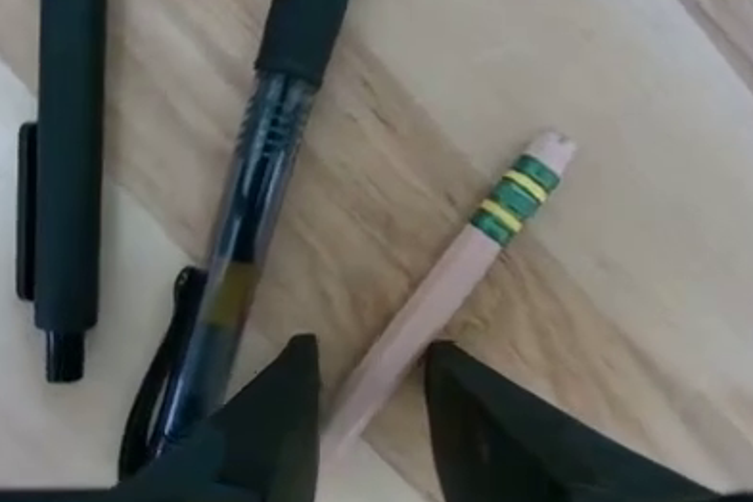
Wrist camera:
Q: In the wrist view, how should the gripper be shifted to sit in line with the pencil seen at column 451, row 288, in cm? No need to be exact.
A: 1 cm to the right and 2 cm up, then it's aligned.
